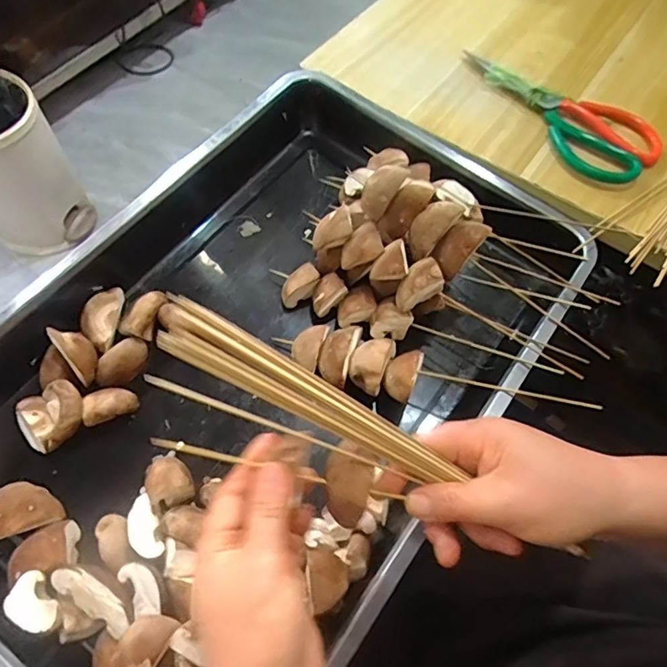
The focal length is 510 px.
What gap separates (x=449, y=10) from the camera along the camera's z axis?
26.43 inches

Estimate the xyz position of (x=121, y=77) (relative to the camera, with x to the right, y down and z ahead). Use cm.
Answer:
(-69.5, -84.0, 170.3)

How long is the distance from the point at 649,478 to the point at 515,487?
0.082 meters

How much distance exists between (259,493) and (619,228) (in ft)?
1.399

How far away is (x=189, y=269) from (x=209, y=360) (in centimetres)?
27.4

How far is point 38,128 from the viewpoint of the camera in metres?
1.114

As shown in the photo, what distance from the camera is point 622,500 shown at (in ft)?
0.949

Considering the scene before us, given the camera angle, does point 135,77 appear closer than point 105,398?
No

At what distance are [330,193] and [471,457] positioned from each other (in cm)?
37.0

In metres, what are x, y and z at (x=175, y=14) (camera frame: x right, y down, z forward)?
(-0.525, -1.064, 1.729)

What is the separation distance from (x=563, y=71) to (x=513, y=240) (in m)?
0.260

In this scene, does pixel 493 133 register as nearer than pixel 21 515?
No

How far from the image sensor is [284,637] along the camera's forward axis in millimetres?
259

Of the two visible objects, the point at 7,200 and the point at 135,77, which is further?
the point at 135,77

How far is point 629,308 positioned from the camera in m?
0.816

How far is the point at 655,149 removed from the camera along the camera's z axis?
538mm

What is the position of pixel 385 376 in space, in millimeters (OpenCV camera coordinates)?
(47, 38, 456)

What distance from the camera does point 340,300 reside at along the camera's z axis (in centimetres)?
51.1

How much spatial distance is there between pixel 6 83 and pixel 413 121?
1079 mm

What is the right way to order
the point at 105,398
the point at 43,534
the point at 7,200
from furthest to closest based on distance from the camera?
the point at 7,200, the point at 105,398, the point at 43,534

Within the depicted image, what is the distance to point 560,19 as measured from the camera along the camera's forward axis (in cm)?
64.7

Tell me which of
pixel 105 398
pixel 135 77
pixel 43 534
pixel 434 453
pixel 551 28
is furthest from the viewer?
pixel 135 77

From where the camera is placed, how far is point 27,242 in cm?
130.0
